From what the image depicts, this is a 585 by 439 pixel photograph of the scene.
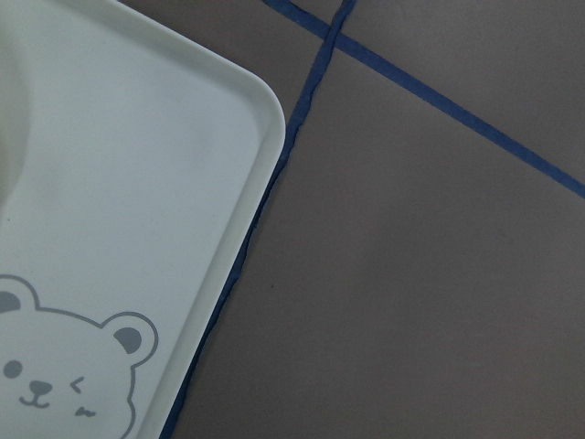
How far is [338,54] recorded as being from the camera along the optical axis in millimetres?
272

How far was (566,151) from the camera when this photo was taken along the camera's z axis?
0.35 metres

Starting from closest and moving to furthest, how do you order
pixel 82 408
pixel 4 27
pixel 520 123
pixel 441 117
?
pixel 4 27 → pixel 82 408 → pixel 441 117 → pixel 520 123

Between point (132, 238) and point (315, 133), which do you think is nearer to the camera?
point (132, 238)

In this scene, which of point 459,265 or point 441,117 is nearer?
point 441,117

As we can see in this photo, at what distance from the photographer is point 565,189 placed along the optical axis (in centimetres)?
35.1

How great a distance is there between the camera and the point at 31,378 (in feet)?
0.78

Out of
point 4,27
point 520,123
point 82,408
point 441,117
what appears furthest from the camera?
point 520,123

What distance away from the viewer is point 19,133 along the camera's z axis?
8.69 inches

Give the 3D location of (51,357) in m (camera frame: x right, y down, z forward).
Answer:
(-0.137, 0.077, 0.241)

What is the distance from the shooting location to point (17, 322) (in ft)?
0.76

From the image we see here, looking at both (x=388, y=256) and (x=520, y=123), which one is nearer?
(x=388, y=256)

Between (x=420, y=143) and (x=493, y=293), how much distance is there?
0.14 meters

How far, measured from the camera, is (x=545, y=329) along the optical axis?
36.7cm

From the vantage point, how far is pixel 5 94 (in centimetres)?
21.6

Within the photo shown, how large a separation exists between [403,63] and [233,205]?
0.492 ft

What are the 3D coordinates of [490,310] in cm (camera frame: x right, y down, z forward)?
(16.0, 7.2, 34.4)

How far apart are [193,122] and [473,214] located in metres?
0.22

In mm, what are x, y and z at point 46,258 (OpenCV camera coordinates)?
(-136, 20, 233)

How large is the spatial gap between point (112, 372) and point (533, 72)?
0.36m

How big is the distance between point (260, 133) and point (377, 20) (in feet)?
0.36

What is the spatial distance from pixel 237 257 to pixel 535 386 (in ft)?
0.97

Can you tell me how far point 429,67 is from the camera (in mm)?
294
